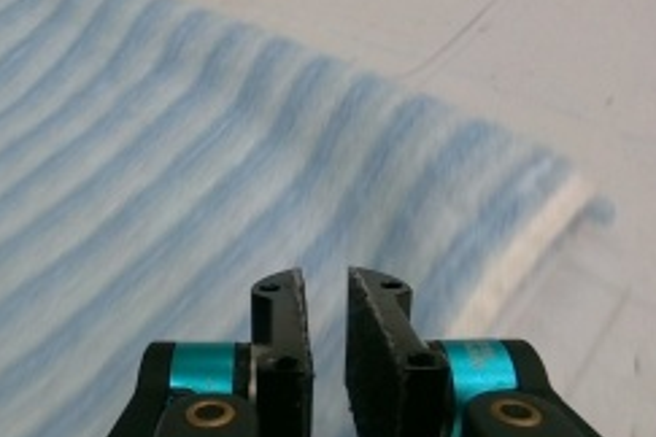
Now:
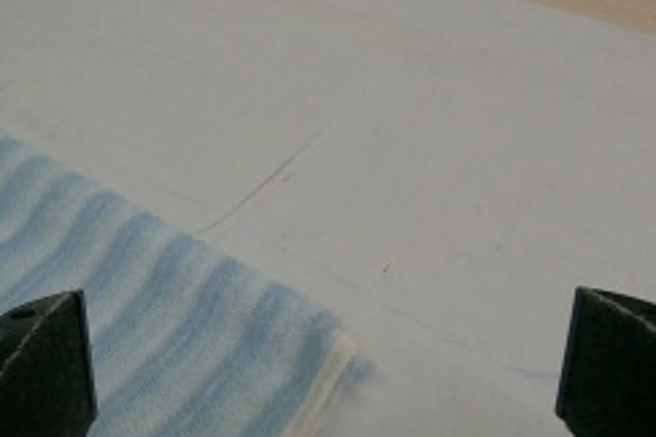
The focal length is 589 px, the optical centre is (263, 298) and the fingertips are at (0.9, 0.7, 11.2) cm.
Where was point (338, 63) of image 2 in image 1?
out of view
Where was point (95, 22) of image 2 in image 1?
out of view
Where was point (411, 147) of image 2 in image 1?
out of view
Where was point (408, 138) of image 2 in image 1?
out of view
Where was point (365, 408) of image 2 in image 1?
[619, 219]
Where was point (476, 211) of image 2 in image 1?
out of view
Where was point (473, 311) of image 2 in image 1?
out of view
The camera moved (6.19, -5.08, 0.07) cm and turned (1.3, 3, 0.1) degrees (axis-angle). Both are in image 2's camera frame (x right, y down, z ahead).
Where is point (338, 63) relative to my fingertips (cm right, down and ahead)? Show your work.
Match in image 1: out of view, so can't triangulate
Depth by eye ≈ 27.0 cm
Right of the camera = (x - centre x) · depth / focal length = (338 - 263) · 27.0 / 589 = 3.4 cm
Down from the camera = (y - centre y) · depth / focal length = (63 - 298) · 27.0 / 589 = -10.8 cm
Offset = (right, down, depth) - fingertips = (3.4, -10.8, 27.0) - (0.9, 0.7, 11.2) = (2.5, -11.5, 15.8) cm
Would closing now pinch that exact spot? no
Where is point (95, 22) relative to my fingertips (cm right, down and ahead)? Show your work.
Match in image 1: out of view, so can't triangulate
Depth by eye ≈ 30.7 cm
Right of the camera = (x - centre x) · depth / focal length = (95 - 263) · 30.7 / 589 = -8.8 cm
Down from the camera = (y - centre y) · depth / focal length = (22 - 298) · 30.7 / 589 = -14.4 cm
Offset = (right, down, depth) - fingertips = (-8.8, -14.4, 30.7) - (0.9, 0.7, 11.2) = (-9.7, -15.1, 19.5) cm
Would closing now pinch that exact spot? no
